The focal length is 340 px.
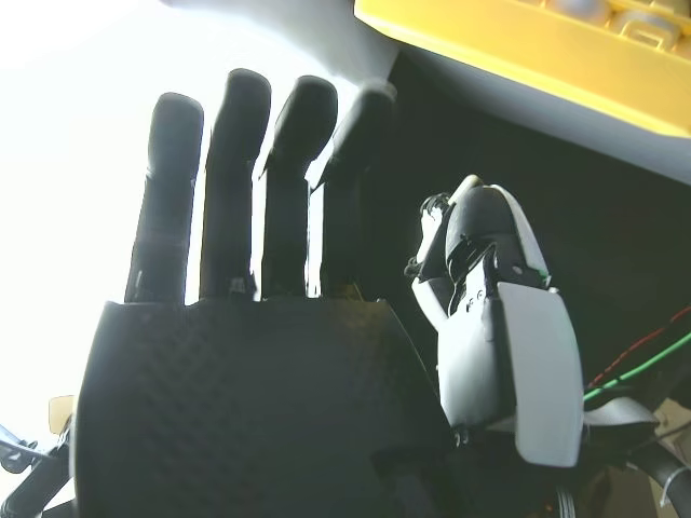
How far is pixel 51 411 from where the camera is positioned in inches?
10.53

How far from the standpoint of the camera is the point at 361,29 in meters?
0.530

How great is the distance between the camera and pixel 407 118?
67.3 cm
